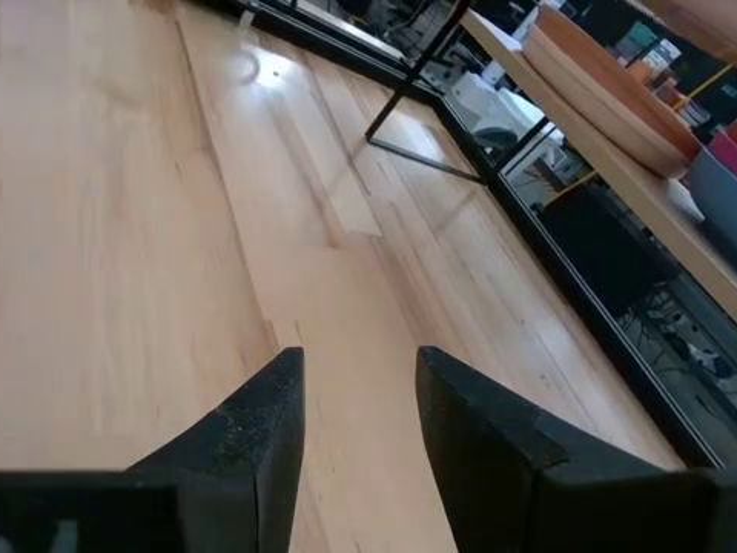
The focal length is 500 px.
[request] Which object has the greater depth, the point at x=40, y=390 or the point at x=441, y=125?
[reply] the point at x=441, y=125
[request] Which object has the greater depth, the point at x=103, y=97 or the point at x=363, y=103?
[reply] the point at x=363, y=103
[request] Which object has the greater depth, the point at x=559, y=258 or the point at x=132, y=49?
[reply] the point at x=559, y=258
[request] Give an estimate of the distance between the point at x=363, y=103 and the point at x=498, y=152.
[reply] 19.4 centimeters
[request] For the log: distance between the point at x=40, y=390 and the point at x=132, y=49?
[reply] 29.6 centimeters
[request] Between the point at x=103, y=97 and the point at x=559, y=258, what's the distance?
[reply] 46.9 centimeters
